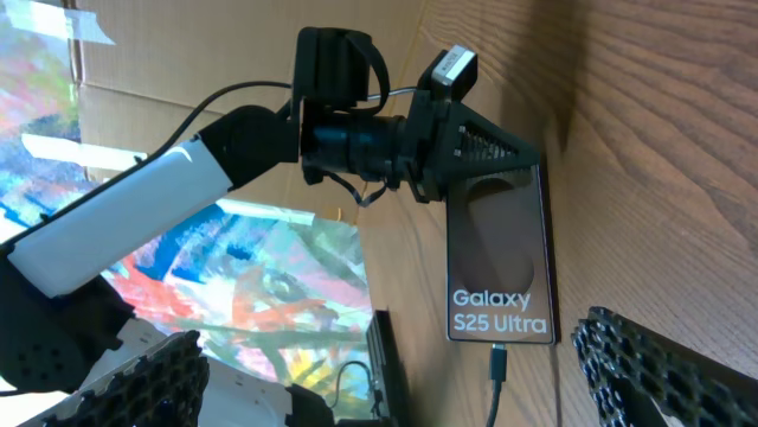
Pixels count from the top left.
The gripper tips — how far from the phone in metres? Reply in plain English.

0.227m in a straight line.

